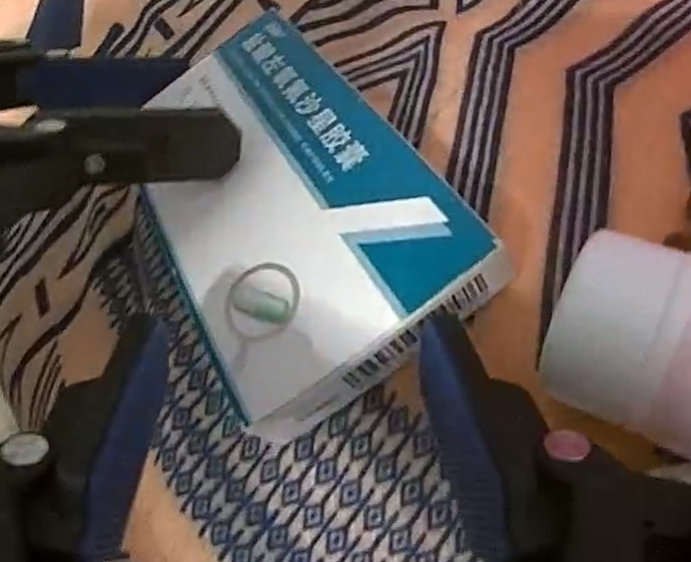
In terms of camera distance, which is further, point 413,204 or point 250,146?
point 250,146

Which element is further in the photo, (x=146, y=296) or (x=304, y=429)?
(x=146, y=296)

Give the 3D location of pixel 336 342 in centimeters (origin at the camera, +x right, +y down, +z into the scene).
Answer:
(-0.2, 1.2, 12.5)

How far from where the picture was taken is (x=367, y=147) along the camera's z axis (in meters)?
0.142

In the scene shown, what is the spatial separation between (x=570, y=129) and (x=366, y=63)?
68mm

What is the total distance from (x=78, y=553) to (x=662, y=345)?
87mm

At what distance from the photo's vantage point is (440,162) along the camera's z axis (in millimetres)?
153

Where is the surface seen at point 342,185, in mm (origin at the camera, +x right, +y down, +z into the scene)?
(-1, -22, 140)

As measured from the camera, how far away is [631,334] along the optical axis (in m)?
0.090

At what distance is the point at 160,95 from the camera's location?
0.606 ft

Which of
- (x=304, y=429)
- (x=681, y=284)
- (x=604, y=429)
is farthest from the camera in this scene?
(x=304, y=429)

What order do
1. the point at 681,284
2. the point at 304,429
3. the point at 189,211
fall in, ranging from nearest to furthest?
the point at 681,284 → the point at 304,429 → the point at 189,211

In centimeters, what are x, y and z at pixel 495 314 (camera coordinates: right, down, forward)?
(3.3, 0.8, 13.2)

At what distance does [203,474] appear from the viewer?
142 millimetres

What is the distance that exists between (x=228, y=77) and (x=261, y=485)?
0.115m

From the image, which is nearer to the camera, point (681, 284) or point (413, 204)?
point (681, 284)

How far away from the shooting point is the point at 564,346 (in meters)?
0.097

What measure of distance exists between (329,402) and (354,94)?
7.6cm

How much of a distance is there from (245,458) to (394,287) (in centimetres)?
5.5

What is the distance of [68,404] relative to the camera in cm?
8.8

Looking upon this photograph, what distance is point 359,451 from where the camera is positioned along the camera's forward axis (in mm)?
132

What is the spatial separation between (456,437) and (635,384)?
0.030m

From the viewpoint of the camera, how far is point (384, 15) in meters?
0.183
